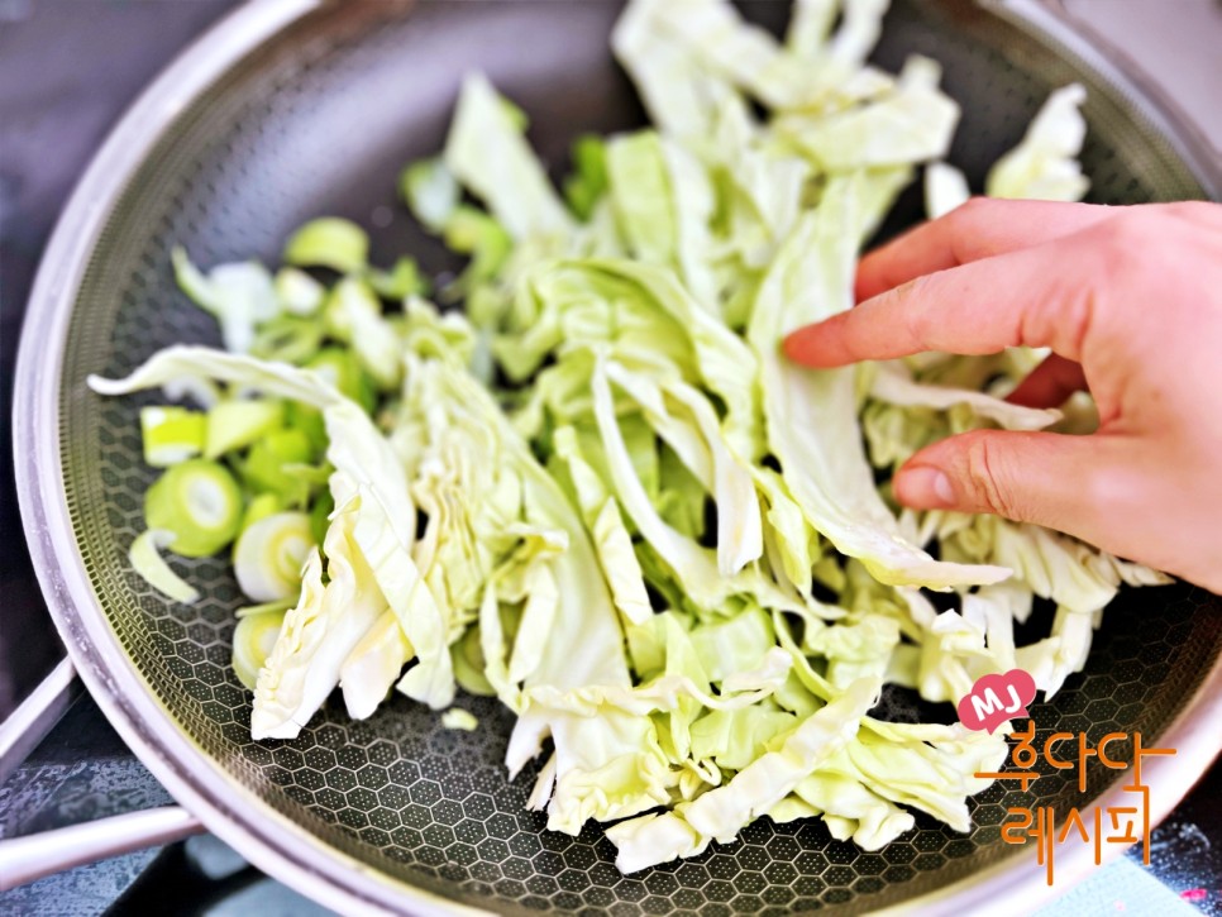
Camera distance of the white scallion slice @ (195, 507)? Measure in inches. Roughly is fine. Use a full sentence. In camera coordinates, the white scallion slice @ (195, 507) has a depth of 13 inches.
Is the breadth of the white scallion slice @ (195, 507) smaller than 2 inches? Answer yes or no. yes
